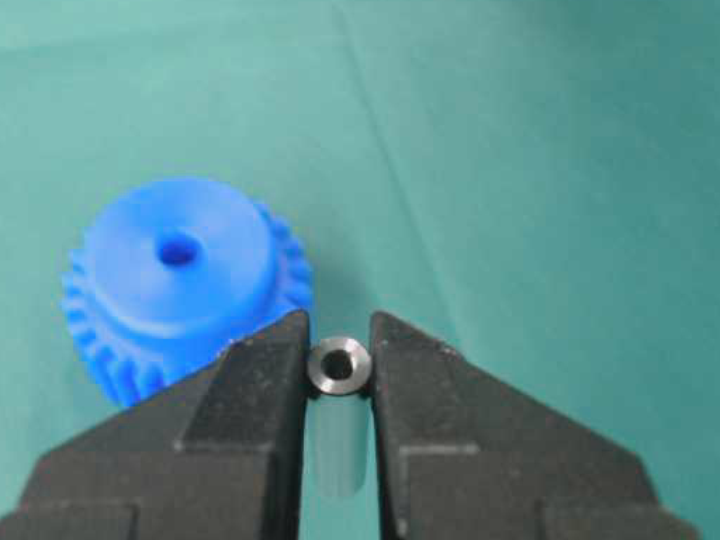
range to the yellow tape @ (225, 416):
yellow tape not found
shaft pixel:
(341, 367)
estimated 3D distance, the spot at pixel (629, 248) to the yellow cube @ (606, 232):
not in view
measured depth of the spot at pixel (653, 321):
31.9 centimetres
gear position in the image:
(182, 310)
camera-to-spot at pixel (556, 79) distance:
39.2 centimetres
